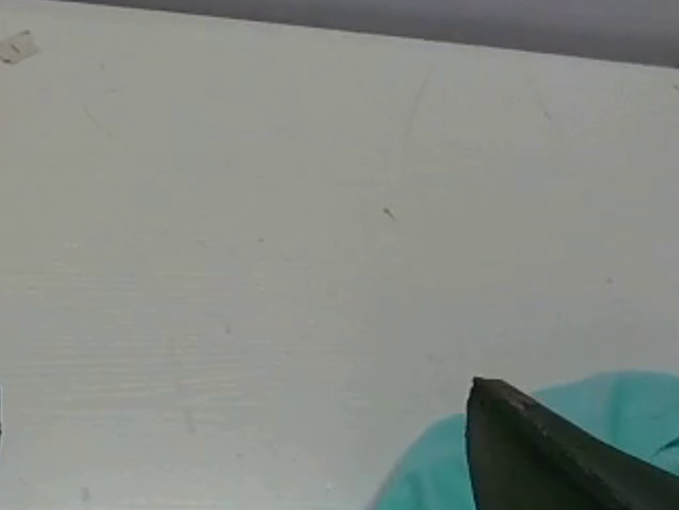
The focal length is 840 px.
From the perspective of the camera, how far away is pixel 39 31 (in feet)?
1.832

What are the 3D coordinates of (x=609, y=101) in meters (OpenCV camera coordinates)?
(0.206, -0.117, 0.675)

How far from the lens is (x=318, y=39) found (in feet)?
2.056

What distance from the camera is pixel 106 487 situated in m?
0.396

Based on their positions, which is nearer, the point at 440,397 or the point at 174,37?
the point at 440,397

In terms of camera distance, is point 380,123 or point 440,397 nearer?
point 440,397

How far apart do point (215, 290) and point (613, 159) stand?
1.068 ft

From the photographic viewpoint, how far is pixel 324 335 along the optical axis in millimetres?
481

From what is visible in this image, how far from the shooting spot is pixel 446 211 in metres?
0.563

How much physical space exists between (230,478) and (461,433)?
121 mm

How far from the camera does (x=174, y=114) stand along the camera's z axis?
1.796ft

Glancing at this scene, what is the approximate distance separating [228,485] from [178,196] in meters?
0.185

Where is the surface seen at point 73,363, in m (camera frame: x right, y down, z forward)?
(-0.139, 0.057, 0.429)

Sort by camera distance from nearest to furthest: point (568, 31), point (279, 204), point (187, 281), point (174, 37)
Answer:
point (187, 281), point (279, 204), point (174, 37), point (568, 31)

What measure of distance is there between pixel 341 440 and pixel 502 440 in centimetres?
32.6

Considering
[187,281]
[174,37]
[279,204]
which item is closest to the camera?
[187,281]

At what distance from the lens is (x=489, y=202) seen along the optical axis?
57.9 cm

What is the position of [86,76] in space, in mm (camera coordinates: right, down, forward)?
(-167, -118, 547)

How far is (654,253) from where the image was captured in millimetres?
591

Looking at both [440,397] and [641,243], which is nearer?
[440,397]

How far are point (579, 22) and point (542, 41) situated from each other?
0.097ft

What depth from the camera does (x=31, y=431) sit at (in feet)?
1.317

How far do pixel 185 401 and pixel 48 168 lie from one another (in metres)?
0.172
